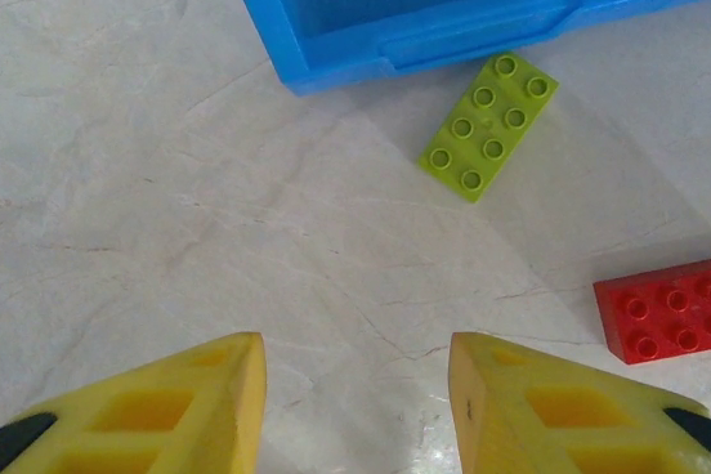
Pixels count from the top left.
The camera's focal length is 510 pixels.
**Would a person carrying the red lego @ (703, 305) over to the lime green lego @ (509, 93) have to move it toward the right or the left side of the photo?**
left

**Does the lime green lego @ (509, 93) have a width larger than 20 millimeters?**
yes

**which way does the red lego @ (703, 305) move in the image to get to the lime green lego @ (509, 93), up or down?**
up

